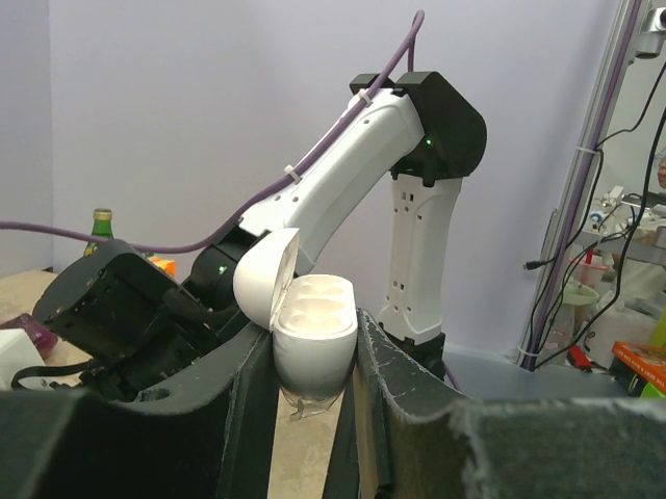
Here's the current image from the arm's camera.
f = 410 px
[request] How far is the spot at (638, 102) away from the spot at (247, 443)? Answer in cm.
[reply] approximately 86.2 cm
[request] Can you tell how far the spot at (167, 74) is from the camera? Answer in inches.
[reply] approximately 30.5 in
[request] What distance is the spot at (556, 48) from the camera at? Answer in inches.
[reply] approximately 26.5 in
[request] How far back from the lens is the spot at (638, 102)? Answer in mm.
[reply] approximately 690 mm
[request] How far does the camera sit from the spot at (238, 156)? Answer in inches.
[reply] approximately 31.2 in
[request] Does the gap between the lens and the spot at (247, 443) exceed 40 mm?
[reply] yep
